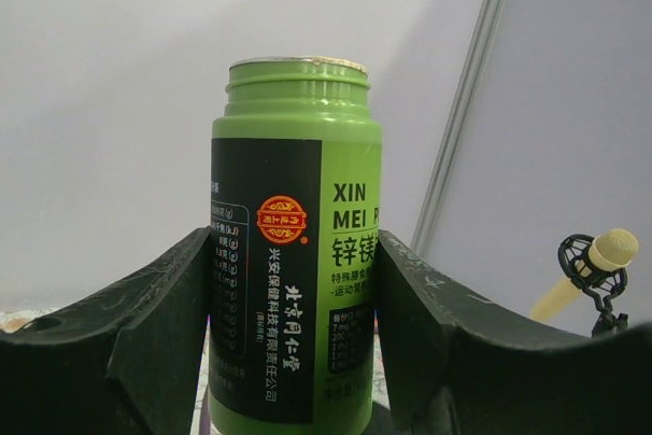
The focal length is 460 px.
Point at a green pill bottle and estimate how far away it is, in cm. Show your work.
Pixel: (295, 134)
Endpoints: (213, 244), (375, 246)
Size in the image = √((375 − 213)² + (246 − 244)²) = 162 px
Physical size ≈ 4.3 cm
Distance from the camera = focal length × physical size / size in the image = 460 × 4.3 / 162 = 12.2 cm
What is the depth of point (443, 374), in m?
0.076
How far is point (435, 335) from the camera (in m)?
0.081
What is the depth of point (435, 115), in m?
1.024
